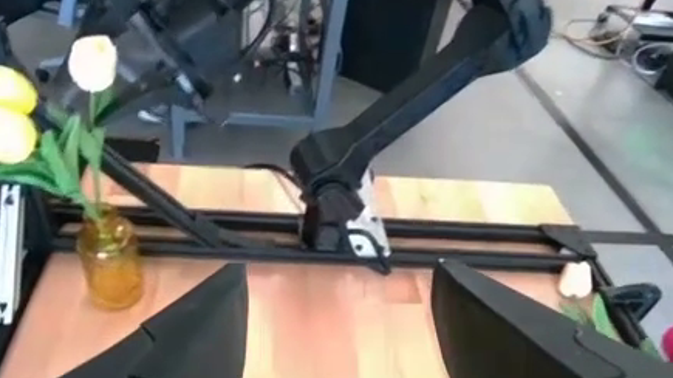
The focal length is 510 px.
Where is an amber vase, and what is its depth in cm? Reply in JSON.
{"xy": [109, 265], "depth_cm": 54.0}
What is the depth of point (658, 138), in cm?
260.7
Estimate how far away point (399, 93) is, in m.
0.561
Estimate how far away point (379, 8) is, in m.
2.475
